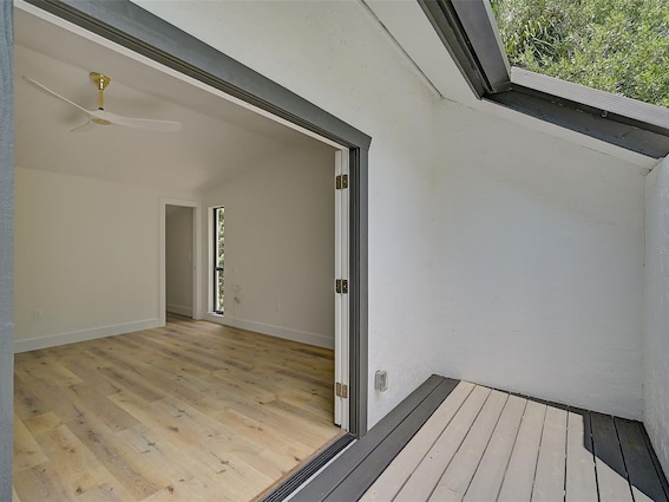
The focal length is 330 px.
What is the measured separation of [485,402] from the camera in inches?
109

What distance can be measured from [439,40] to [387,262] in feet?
4.90

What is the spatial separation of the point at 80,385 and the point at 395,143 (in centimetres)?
347

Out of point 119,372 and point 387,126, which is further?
point 119,372

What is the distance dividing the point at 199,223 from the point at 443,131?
434cm

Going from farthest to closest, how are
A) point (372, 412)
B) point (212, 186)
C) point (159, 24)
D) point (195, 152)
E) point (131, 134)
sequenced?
point (212, 186) > point (195, 152) > point (131, 134) > point (372, 412) > point (159, 24)

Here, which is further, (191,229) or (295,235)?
(191,229)

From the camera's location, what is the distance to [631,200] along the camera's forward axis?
8.24ft

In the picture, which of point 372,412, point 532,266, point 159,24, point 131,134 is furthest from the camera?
point 131,134

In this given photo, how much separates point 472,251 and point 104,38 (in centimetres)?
297

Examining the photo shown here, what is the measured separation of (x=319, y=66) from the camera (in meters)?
1.86

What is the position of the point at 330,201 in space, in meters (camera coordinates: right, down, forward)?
(-0.05, -0.62, 4.17)

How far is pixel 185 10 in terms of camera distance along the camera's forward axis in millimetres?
1198

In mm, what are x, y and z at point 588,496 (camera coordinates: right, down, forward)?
(1287, 1249, 1742)

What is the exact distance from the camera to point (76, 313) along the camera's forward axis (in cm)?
432

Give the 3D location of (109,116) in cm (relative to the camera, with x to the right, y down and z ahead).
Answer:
(-175, -104, 250)

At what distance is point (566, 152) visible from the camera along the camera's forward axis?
2704 mm

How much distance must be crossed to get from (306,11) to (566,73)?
277cm

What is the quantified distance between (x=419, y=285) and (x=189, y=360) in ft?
8.63

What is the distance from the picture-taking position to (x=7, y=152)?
30.9 inches

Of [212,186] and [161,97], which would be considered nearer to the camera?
[161,97]

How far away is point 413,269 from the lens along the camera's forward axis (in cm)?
292

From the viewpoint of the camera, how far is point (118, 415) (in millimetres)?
2407
